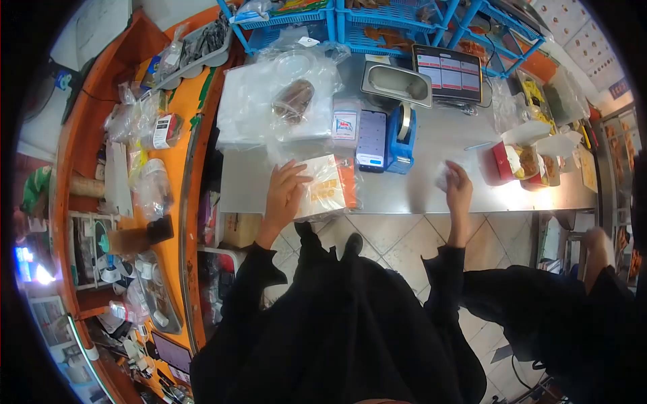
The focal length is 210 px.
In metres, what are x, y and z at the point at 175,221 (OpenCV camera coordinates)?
(-0.493, 0.060, 0.523)

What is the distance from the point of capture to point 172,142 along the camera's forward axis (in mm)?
512

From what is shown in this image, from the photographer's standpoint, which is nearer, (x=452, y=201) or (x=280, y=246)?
(x=452, y=201)

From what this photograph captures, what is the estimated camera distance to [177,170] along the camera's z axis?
1.726ft

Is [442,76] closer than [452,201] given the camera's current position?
No

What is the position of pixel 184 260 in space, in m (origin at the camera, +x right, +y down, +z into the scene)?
(-0.468, 0.183, 0.524)

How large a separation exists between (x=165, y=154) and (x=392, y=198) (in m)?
0.768

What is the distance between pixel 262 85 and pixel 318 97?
0.165 metres

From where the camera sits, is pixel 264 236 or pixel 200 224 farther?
pixel 200 224

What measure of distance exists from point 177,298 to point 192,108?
0.647m

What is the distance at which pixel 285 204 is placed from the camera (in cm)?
35.6

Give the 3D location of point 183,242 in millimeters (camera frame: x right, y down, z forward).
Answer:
(-469, 124, 527)

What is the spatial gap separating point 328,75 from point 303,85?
10.5 cm

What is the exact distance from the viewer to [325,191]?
0.396m

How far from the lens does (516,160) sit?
0.431m

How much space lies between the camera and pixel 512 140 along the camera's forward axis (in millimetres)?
423

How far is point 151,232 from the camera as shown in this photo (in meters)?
0.783

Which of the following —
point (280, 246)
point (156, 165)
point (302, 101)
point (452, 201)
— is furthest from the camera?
point (280, 246)

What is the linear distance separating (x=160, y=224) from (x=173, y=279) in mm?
430

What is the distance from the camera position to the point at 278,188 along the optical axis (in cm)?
35.9

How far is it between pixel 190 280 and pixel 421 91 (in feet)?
2.960

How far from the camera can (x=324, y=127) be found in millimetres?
482

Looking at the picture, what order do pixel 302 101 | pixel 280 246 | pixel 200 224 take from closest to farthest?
pixel 302 101 < pixel 200 224 < pixel 280 246
